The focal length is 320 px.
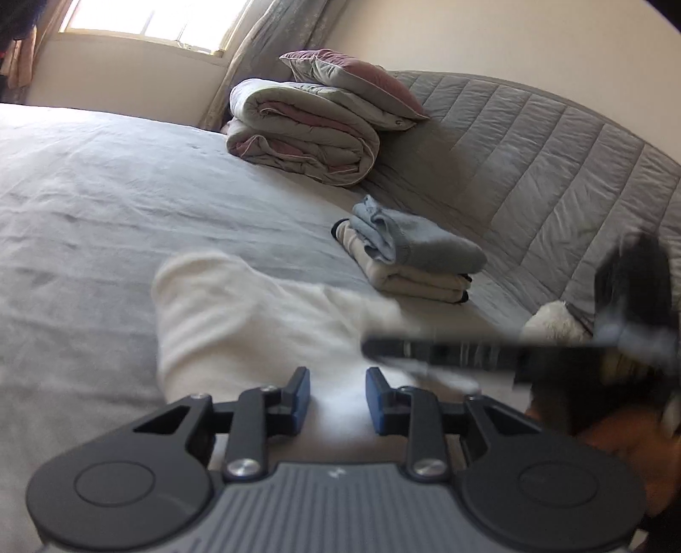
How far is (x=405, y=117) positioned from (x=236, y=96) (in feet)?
2.123

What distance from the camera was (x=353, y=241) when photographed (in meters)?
0.478

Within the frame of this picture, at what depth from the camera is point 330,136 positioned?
0.938m

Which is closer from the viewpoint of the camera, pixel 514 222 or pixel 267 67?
pixel 514 222

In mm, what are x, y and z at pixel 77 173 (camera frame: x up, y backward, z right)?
(192, -334, -393)

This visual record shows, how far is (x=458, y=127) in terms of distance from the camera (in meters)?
0.924

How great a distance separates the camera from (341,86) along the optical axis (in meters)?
0.886

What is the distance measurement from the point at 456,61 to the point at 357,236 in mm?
1173

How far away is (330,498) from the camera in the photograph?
0.169 ft

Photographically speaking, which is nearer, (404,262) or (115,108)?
(404,262)

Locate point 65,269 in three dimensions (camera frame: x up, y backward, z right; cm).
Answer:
(2.5, -19.0, -22.2)

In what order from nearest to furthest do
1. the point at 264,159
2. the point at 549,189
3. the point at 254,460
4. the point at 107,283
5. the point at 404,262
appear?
the point at 254,460 < the point at 107,283 < the point at 404,262 < the point at 549,189 < the point at 264,159

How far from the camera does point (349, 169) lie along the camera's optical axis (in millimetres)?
1014

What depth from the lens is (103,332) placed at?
0.167 metres

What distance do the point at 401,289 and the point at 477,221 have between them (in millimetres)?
519

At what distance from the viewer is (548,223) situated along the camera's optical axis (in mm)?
658

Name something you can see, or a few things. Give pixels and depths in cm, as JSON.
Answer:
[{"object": "grey bed sheet", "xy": [107, 204], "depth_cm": 30.3}, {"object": "quilted headboard", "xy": [532, 170], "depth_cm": 71.2}]

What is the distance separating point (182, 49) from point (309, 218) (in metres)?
2.148
